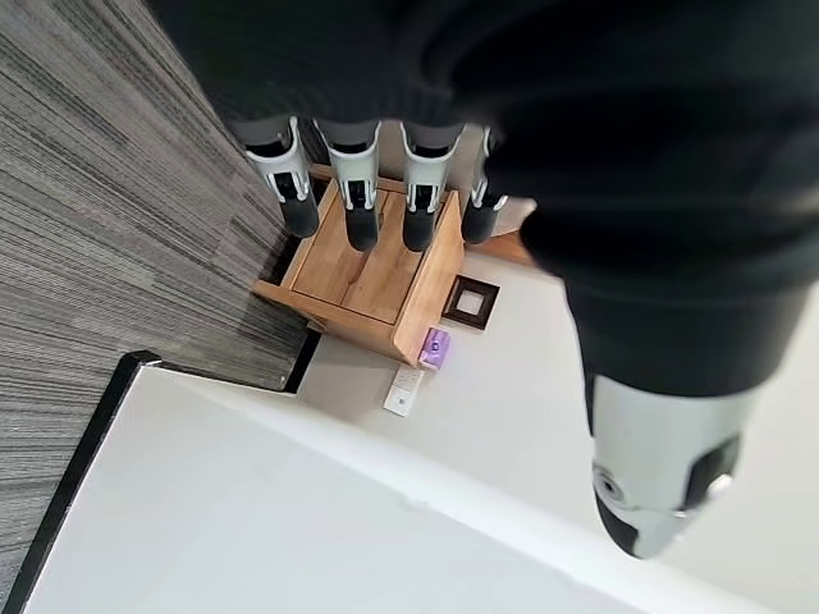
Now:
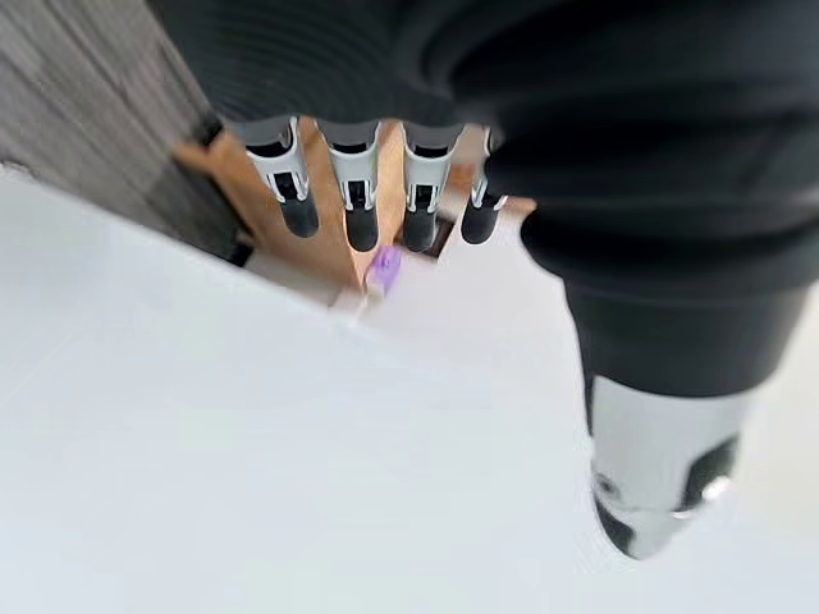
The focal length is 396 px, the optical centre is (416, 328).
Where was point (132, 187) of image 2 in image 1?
[226, 327]
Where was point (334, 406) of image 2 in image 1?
[401, 563]
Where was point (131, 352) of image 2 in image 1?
[253, 518]
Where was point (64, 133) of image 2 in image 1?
[176, 314]
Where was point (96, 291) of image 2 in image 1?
[223, 467]
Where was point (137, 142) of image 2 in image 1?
[226, 294]
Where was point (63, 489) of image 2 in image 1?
out of view
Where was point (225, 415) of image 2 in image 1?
[324, 570]
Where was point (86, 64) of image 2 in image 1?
[183, 260]
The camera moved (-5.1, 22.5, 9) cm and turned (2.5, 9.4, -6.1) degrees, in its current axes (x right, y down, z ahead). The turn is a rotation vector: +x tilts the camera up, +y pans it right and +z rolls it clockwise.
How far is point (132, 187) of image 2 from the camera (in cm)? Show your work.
Same point in image 1: (226, 327)
Lens distortion: small
Corrected for the turn = (226, 327) rotated by (-2.5, -9.4, 6.1) degrees = (139, 319)
Parallax in y = 319 − 187 = 132 px
Pixels from centre = 319 − 328 = -9 px
Depth = (focal length × move down − pixels from centre × move ahead) / parallax = (396 × 22.5 − (-9) × 9) / 132 = (8910 − (-81)) / 132 = 8991 / 132 = 68.1 cm
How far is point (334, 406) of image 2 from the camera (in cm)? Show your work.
Same point in image 1: (401, 563)
Lens distortion: small
Corrected for the turn = (401, 563) rotated by (-2.5, -9.4, 6.1) degrees = (306, 587)
Parallax in y = 587 − 406 = 181 px
Pixels from centre = 587 − 328 = 259 px
Depth = (focal length × move down − pixels from centre × move ahead) / parallax = (396 × 22.5 − 259 × 9) / 181 = (8910 − 2331) / 181 = 6579 / 181 = 36.3 cm
